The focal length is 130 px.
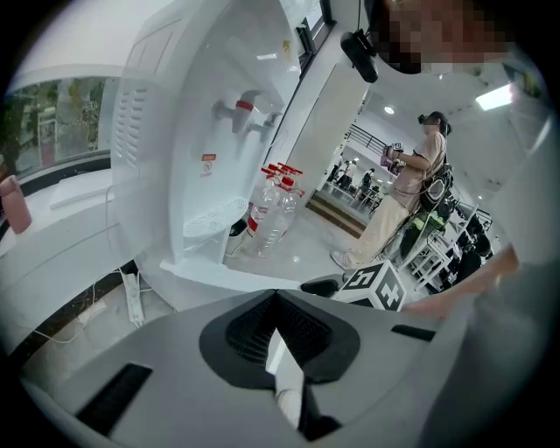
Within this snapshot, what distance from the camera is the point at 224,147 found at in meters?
0.22

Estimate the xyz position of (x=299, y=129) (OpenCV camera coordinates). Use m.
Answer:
(0.238, -1.000, 1.219)

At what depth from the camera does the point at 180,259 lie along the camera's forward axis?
0.21m

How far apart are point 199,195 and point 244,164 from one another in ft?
0.51

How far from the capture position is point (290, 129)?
1.24 meters

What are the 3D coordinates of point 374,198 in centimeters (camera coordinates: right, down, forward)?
(382.9, -101.0, 444.2)

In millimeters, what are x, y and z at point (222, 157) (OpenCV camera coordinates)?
(-107, -132, 233)

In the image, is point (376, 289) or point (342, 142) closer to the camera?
point (376, 289)

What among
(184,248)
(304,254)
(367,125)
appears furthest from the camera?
(367,125)

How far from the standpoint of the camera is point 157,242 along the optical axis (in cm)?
18.7

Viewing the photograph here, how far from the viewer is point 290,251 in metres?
1.05

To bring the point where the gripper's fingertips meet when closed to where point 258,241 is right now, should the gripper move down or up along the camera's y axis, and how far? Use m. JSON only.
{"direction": "down", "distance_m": 0.050}

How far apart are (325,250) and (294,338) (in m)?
1.31

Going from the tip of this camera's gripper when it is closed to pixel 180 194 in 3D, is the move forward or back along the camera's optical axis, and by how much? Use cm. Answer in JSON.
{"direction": "forward", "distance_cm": 4.0}

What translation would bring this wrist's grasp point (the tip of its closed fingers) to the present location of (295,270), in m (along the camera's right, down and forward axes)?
(0.119, 0.278, 0.784)

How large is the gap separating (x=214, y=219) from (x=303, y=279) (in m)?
0.77

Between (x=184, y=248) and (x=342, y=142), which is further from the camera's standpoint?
(x=342, y=142)

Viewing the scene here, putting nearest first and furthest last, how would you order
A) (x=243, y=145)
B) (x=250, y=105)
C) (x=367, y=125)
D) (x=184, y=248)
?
(x=250, y=105) → (x=184, y=248) → (x=243, y=145) → (x=367, y=125)

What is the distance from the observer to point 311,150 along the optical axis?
1.26 m

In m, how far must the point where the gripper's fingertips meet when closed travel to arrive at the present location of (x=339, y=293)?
0.10

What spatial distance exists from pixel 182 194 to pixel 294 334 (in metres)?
0.20

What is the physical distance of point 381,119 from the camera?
4162 mm

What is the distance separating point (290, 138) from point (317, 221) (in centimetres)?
113.2

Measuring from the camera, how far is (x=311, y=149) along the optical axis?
4.116 ft

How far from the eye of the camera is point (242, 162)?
313 millimetres

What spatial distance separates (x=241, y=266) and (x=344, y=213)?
2117 millimetres

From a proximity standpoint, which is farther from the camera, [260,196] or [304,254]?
[304,254]
